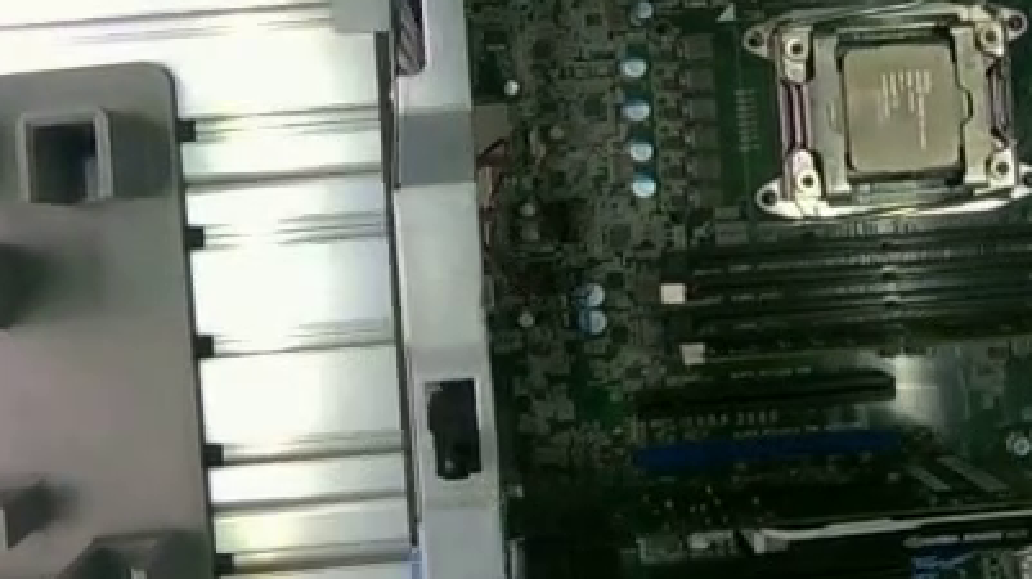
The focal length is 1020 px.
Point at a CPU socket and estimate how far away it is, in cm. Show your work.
Position in the image: (896, 104)
Opposite edges: (779, 118), (1010, 99)
Size in the image = √((1010 - 779)² + (118 - 99)²) = 232 px
Actual size ≈ 8.2 cm
Depth = focal length × actual size / size in the image = 1020 × 8.2 / 232 = 36.1 cm
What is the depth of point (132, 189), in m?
0.350
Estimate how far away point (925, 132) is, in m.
0.353
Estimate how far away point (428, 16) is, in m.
0.223
